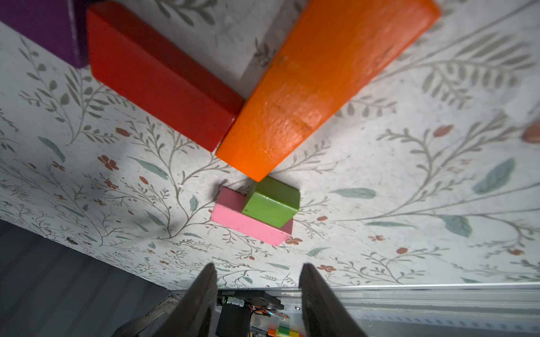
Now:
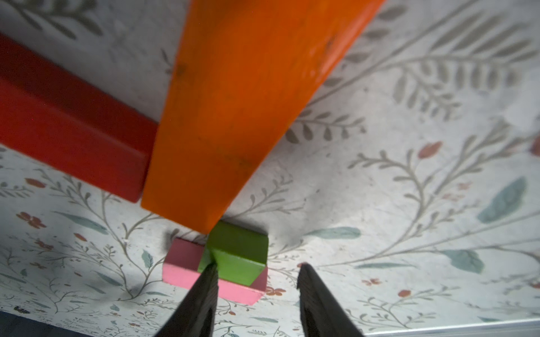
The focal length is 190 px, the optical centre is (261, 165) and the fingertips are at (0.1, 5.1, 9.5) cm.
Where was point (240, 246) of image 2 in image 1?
[280, 195]
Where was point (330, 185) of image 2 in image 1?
[360, 152]
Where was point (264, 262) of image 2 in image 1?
[297, 209]
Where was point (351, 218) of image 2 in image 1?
[371, 181]
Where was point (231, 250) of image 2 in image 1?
[273, 197]
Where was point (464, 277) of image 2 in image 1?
[454, 240]
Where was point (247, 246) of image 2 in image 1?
[285, 196]
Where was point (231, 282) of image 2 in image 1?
[266, 223]
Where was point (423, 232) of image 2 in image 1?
[427, 197]
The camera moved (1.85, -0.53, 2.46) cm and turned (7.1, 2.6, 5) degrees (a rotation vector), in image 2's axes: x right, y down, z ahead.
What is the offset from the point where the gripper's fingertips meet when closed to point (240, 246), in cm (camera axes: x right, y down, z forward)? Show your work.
In image 1: (280, 195)
Lens distortion: small
With the camera's turn undone = (280, 195) rotated by (-7.1, -2.6, -5) degrees = (275, 218)
Disparity in x = 275 - 240 = 35 px
Pixels from centre = 275 - 261 = 14 px
Depth = (focal length * move right - pixels from centre * move ahead) / disparity = (190 * 1.85 - 14 * 2.46) / 35 = (351.5 - 34.44) / 35 = 317.06 / 35 = 9.1 cm
Right of the camera ~ -1.0 cm
Down from the camera ~ 3.6 cm
Offset = (right, down, depth) - fingertips = (-1.0, 3.6, 9.1) - (0.1, 5.1, 9.5) = (-1.1, -1.5, -0.4) cm
Between the fingers? maybe
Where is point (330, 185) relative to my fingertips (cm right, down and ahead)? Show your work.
In image 1: (360, 152)
Lens distortion: small
With the camera's turn undone = (360, 152) rotated by (-7.1, -2.6, -5) degrees = (349, 168)
Disparity in x = 349 - 330 = 19 px
Pixels from centre = 349 - 261 = 88 px
Depth = (focal length * move right - pixels from centre * move ahead) / disparity = (190 * 1.85 - 88 * 2.46) / 19 = (351.5 - 216.48) / 19 = 135.02 / 19 = 7.1 cm
Right of the camera = (x - centre x) * depth / focal length = (330 - 261) * 7.1 / 190 = 2.6 cm
Down from the camera = (y - centre y) * depth / focal length = (185 - 165) * 7.1 / 190 = 0.7 cm
Offset = (right, down, depth) - fingertips = (2.6, 0.7, 7.1) - (0.1, 5.1, 9.5) = (2.5, -4.4, -2.4) cm
Between the fingers? no
